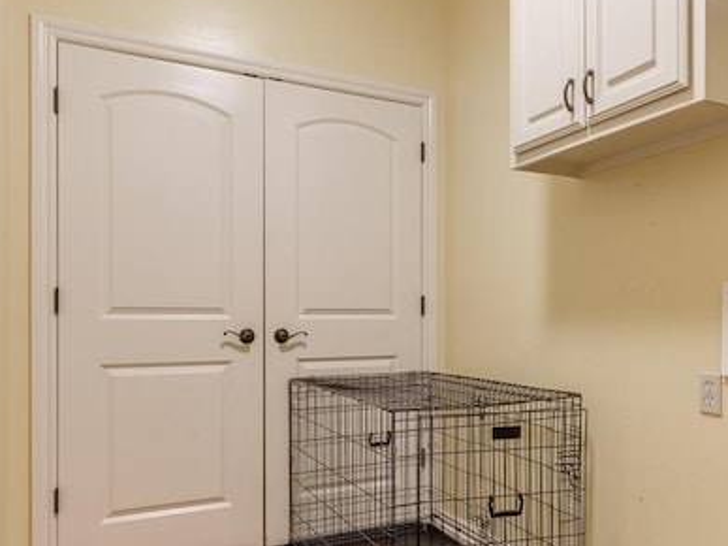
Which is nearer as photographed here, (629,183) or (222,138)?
(629,183)

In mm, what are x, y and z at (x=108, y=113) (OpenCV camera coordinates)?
(-988, -617, 2809)

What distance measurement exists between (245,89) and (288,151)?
12.2 inches

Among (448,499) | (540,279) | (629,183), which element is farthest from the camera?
(448,499)

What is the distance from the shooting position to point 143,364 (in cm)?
280

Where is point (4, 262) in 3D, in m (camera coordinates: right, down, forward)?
(-1.26, -0.03, 2.56)

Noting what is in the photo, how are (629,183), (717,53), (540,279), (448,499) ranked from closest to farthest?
(717,53), (629,183), (540,279), (448,499)

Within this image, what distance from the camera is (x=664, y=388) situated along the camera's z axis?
1973 mm

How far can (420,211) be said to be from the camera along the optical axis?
3.29 m

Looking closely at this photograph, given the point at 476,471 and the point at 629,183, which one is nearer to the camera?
the point at 629,183

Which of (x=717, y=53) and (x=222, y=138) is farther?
(x=222, y=138)

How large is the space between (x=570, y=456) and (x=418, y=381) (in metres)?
0.88

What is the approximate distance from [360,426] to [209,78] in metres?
1.62

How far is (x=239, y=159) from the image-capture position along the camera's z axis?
2.98m

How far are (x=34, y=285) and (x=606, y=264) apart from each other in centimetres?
208

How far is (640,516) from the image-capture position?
205 cm

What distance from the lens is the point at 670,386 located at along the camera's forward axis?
1952mm

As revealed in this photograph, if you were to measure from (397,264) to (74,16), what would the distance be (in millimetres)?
1637

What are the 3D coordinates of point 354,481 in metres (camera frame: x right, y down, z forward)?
(-0.04, 0.94, 3.05)

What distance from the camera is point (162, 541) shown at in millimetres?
2784

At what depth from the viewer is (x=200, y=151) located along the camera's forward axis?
2.92 metres

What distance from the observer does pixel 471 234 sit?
3.10m

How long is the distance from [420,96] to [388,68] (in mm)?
199
